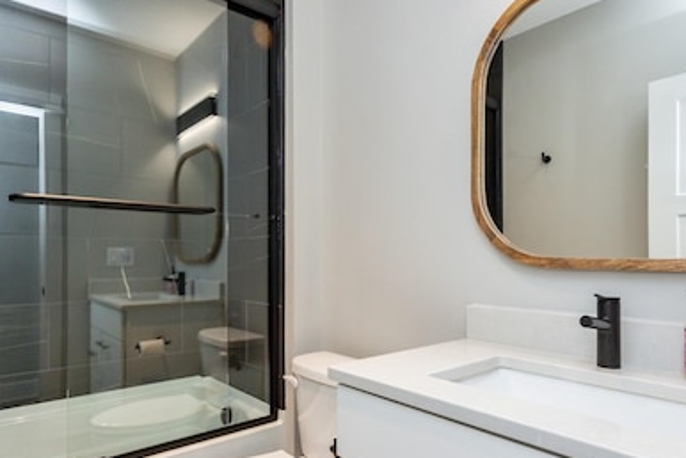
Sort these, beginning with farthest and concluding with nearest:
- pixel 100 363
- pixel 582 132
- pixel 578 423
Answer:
pixel 100 363, pixel 582 132, pixel 578 423

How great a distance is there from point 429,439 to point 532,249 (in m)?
0.63

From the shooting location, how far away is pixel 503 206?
1.27 m

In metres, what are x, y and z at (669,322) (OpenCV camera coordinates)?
(0.71, 0.21, 0.96)

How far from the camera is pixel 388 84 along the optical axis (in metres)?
1.65

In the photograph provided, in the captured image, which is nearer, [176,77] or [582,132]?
[582,132]

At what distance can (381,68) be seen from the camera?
1679mm

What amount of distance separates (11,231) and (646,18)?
2.18 m

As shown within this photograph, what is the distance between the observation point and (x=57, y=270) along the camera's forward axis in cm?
183

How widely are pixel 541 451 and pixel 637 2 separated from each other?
1.04 meters

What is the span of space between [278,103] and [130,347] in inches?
49.8

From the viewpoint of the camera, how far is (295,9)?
6.33ft

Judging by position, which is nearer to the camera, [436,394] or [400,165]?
[436,394]

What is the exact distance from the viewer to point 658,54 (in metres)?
1.03

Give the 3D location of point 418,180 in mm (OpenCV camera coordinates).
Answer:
(256, -161, 1519)

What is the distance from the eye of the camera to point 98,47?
1888 mm

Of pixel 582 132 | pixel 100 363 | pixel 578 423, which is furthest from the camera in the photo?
pixel 100 363

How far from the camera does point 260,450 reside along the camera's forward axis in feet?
5.76

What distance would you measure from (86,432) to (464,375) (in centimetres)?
142

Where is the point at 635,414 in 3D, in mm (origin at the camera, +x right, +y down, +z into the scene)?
(598, 382, 891)

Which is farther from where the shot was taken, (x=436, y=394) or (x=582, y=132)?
(x=582, y=132)

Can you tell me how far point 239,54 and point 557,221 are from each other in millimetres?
1570

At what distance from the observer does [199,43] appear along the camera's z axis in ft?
6.76
